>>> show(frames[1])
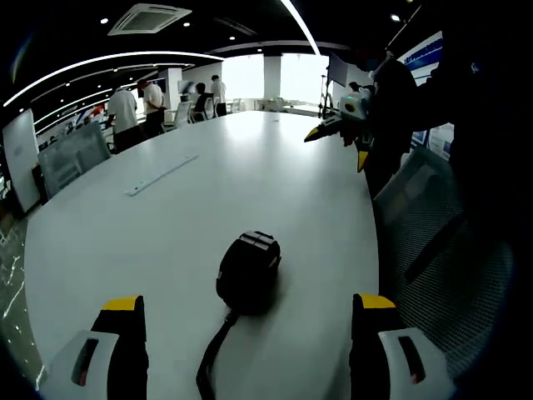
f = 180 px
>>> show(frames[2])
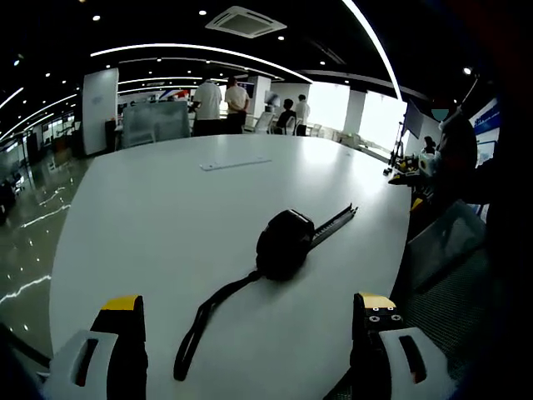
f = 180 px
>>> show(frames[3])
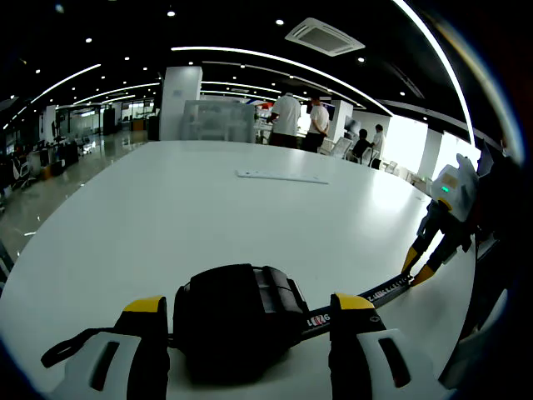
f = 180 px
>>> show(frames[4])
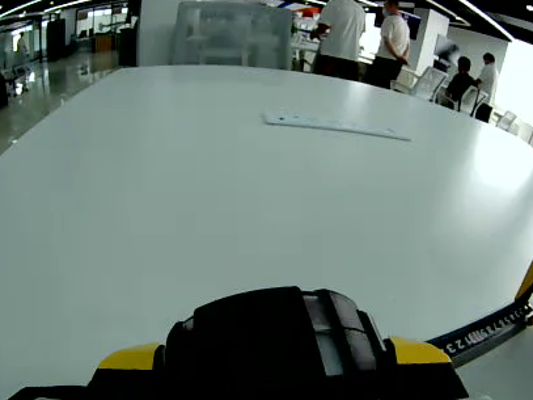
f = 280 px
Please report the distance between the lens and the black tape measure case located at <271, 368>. 6.3 cm
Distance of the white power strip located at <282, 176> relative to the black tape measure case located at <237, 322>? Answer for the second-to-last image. 45.5 cm
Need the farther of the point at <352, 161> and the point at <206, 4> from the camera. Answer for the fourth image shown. The point at <206, 4>
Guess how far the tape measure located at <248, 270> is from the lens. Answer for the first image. 16.1 cm
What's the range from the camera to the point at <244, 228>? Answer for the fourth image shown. 22.6 cm
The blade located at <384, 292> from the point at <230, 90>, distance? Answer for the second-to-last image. 692.8 cm
